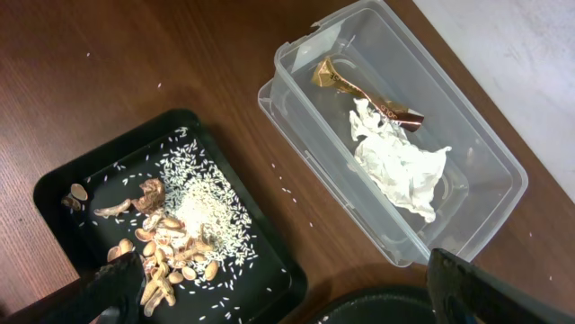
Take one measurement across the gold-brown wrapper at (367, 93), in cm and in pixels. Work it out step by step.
True span ≈ 17.0 cm
Endpoints: (316, 67), (422, 121)
Apparent span = √((422 - 316)² + (121 - 67)²) = 119 px
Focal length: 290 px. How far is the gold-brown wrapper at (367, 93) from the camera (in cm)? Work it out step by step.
Distance = focal length × true span / apparent span = 290 × 17.0 / 119 = 41.4 cm
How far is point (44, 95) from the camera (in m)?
0.355
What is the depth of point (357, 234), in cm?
40.4
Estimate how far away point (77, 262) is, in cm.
30.1
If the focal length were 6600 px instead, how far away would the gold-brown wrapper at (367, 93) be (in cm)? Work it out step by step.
Distance = focal length × true span / apparent span = 6600 × 17.0 / 119 = 942.9 cm
